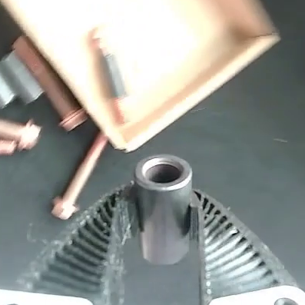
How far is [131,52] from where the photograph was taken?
0.968 ft

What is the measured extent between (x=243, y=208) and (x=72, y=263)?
274mm

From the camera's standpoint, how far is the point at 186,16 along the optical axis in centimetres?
30.5

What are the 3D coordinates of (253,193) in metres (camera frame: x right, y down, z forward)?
(0.103, 0.041, 0.345)

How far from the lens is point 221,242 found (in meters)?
0.100

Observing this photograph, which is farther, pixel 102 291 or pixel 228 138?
pixel 228 138

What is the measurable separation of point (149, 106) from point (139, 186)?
19.7 cm

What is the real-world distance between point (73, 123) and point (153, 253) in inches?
6.75

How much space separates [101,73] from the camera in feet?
0.946

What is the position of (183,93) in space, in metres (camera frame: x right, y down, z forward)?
(0.027, -0.051, 0.299)

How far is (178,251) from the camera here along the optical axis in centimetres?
13.1

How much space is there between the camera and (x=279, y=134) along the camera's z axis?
348 millimetres

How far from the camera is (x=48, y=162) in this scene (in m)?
0.288

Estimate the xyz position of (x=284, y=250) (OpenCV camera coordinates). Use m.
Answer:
(0.140, 0.105, 0.361)

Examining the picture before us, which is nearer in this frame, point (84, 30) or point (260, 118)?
point (84, 30)

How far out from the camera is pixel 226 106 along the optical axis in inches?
12.93

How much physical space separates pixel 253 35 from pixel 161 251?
25.4 centimetres

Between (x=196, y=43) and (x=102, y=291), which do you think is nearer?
(x=102, y=291)

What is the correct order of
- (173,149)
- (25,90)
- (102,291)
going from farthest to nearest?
(173,149) → (25,90) → (102,291)

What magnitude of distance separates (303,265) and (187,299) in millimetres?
138

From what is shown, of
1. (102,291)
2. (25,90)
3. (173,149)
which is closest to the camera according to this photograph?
(102,291)

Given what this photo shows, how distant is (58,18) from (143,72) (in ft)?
0.256

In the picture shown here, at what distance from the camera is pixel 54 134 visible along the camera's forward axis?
0.288 m
